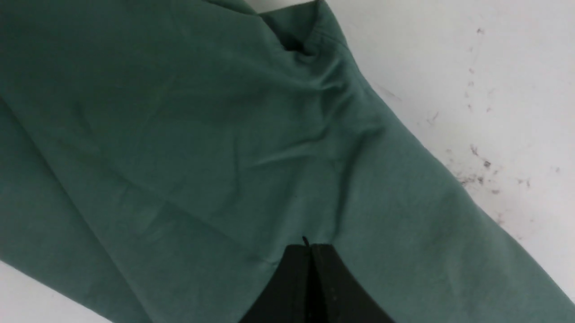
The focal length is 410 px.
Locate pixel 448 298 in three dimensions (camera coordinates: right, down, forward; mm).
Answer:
(88, 75, 236)

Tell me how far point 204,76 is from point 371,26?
0.340ft

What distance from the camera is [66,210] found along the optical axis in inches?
10.07

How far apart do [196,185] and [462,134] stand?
0.527 feet

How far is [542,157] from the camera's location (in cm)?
23.3

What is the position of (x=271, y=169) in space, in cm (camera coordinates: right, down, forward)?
(-1.5, 0.0, 24.2)

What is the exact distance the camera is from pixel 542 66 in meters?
0.232

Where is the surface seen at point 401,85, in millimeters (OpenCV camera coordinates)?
(62, -50, 242)

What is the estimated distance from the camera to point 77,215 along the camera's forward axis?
25.5 centimetres

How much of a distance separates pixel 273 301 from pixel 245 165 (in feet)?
0.538

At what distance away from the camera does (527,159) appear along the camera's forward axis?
9.22 inches

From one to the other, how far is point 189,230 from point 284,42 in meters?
0.125

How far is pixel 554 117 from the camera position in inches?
9.12

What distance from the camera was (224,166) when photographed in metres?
0.245

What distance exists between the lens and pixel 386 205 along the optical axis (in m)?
0.236

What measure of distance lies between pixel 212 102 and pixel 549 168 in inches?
7.80

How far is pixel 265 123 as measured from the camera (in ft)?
0.784
